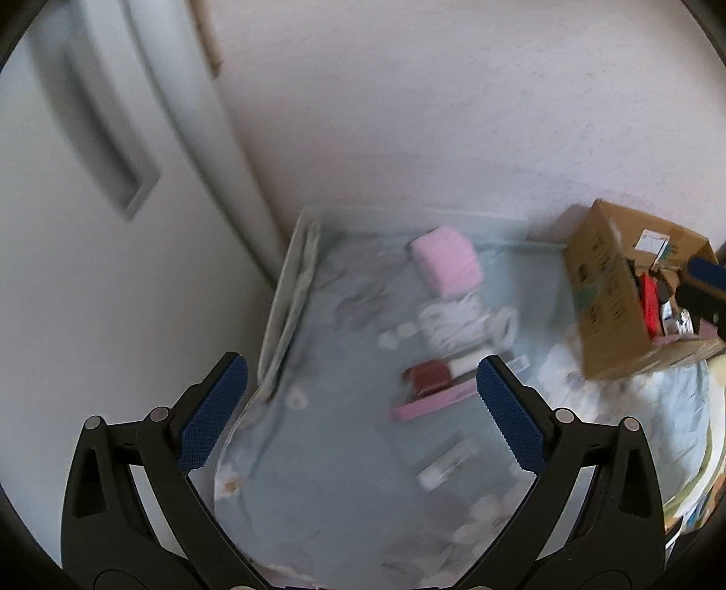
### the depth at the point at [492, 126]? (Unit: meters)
About 0.204 meters.

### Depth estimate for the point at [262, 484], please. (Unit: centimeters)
Depth: 19.4 centimeters.

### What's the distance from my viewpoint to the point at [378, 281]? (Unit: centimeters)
I'd estimate 28.9 centimeters.

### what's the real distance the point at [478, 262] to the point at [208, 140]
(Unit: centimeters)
Best guess: 30.7 centimeters.

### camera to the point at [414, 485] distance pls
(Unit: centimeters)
About 18.7 centimeters.

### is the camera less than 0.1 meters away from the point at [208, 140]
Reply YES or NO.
NO.

